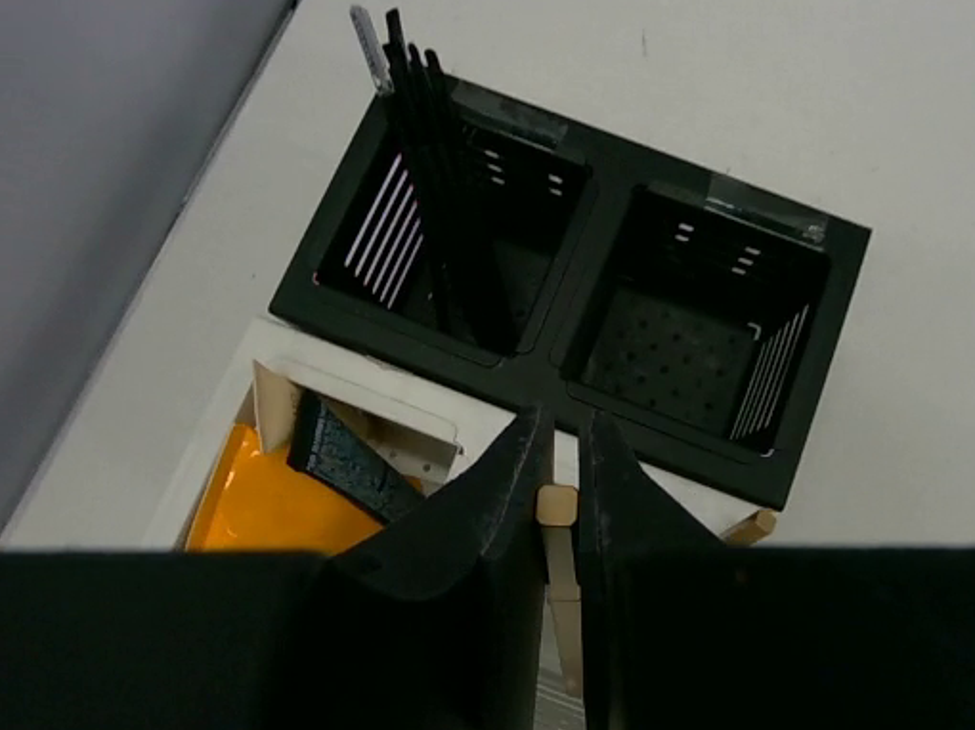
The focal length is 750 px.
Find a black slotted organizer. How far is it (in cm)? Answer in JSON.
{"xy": [433, 264], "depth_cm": 31.4}
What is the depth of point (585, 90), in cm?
41.5
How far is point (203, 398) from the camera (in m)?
0.373
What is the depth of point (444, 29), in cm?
42.1
